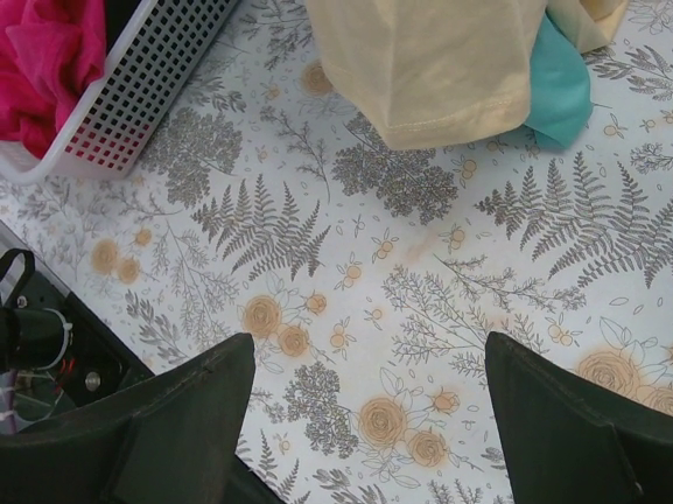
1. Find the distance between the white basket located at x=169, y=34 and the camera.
roughly 430 millimeters
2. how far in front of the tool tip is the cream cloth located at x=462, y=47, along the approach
roughly 123 millimeters
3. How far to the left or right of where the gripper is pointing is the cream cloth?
39 millimeters right
